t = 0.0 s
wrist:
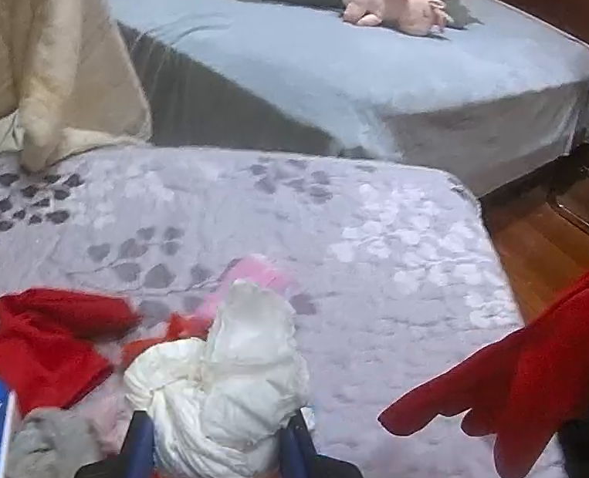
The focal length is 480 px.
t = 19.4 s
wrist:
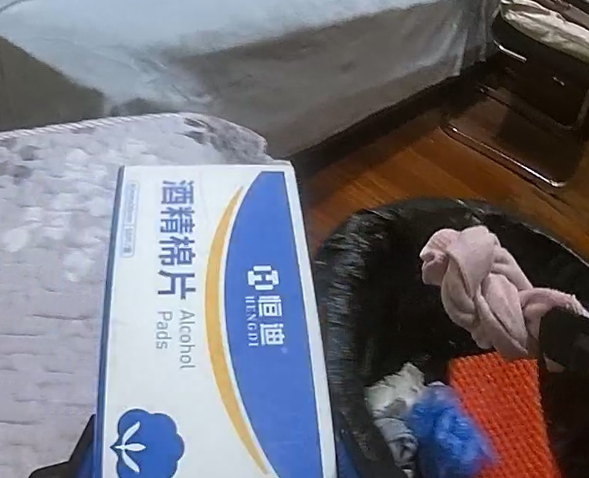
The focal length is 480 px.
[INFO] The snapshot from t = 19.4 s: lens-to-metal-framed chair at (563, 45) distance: 1.109 meters
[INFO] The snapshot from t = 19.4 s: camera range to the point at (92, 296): 0.298 meters
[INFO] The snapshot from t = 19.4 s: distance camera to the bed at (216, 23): 0.742 meters
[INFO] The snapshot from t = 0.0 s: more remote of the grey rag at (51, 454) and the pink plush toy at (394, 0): the pink plush toy
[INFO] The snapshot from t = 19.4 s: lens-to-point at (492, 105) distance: 1.731 meters
